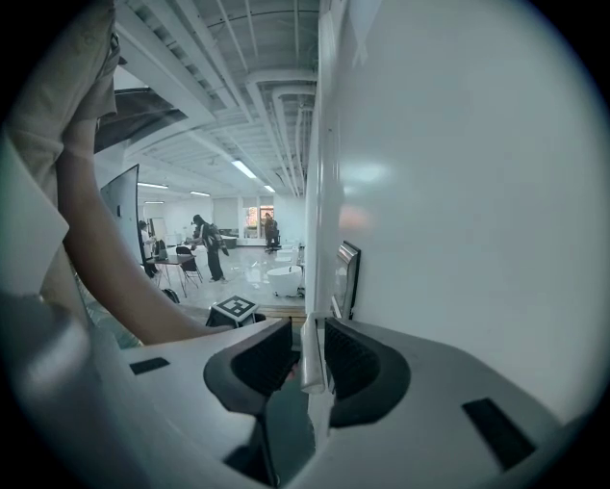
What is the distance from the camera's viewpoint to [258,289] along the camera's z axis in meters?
2.923

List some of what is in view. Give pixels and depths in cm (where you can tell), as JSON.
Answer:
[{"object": "lock plate", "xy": [345, 278], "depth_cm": 19.1}, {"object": "door handle", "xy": [311, 362]}]

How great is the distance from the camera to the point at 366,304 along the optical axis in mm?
149

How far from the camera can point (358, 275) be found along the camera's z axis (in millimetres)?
176

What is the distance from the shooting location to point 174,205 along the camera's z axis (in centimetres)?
355.0

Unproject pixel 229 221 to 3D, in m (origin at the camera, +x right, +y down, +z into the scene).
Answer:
(-2.299, -0.696, 4.116)

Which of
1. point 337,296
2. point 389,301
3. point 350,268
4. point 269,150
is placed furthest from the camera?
point 269,150

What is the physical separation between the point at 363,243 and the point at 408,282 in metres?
0.085

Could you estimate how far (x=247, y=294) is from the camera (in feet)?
8.846

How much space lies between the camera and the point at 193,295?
2.392 meters

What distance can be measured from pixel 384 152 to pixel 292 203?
175.48 inches

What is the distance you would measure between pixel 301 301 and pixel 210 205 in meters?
3.780

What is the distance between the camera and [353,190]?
0.194m

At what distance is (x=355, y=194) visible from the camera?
18.7 cm

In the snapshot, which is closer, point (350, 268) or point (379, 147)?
point (379, 147)

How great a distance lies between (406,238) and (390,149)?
7.5cm

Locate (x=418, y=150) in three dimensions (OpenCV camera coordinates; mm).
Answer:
(70, -59, 68)

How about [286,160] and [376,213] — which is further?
[286,160]
